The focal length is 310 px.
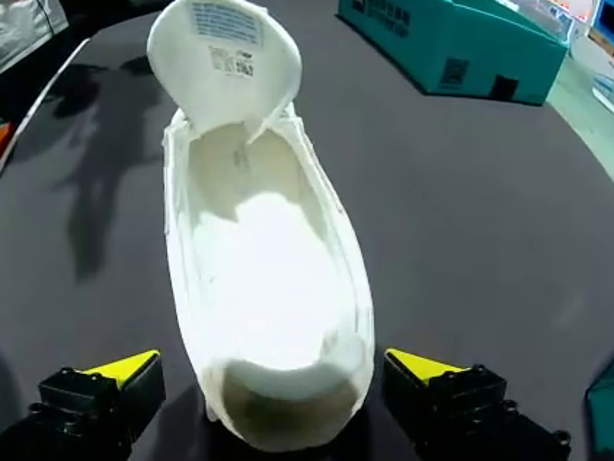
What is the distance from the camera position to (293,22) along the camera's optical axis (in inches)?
20.45

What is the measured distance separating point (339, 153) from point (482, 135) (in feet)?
0.661

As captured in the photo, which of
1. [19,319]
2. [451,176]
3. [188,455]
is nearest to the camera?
[188,455]

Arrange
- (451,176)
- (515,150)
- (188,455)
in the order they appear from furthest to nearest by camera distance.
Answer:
(515,150) → (451,176) → (188,455)

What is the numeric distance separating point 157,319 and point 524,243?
0.322m

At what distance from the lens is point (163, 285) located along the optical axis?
20.4 centimetres

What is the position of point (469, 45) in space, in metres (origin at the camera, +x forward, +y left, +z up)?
(0.311, -0.219, 0.242)

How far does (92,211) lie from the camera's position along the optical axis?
23.7cm

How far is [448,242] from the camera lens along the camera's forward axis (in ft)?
0.784

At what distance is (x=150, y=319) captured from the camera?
0.617 feet

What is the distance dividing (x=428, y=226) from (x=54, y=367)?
32.1 cm

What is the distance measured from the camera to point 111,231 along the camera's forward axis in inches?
8.90

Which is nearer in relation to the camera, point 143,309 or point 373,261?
point 143,309

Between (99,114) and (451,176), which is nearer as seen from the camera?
(451,176)

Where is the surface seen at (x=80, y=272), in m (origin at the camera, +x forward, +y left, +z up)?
(0.202, 0.185, -0.033)

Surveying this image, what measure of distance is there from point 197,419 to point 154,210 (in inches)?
6.78

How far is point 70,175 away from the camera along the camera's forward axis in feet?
0.868

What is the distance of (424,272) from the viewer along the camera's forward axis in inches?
8.72

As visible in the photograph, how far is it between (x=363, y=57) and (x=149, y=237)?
405 millimetres

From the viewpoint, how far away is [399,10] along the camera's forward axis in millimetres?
361

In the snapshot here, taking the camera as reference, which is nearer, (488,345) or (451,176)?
(488,345)

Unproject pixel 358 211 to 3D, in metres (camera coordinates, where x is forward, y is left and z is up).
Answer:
(0.250, -0.042, 0.016)

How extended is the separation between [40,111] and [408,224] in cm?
59.0
